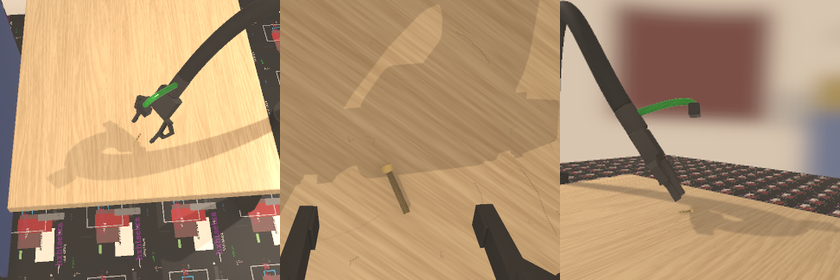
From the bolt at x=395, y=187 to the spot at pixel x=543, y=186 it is 0.088 m.
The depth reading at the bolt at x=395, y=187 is 0.174 m.
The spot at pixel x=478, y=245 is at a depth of 0.187 m.
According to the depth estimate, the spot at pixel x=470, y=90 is 0.195 m from the camera.
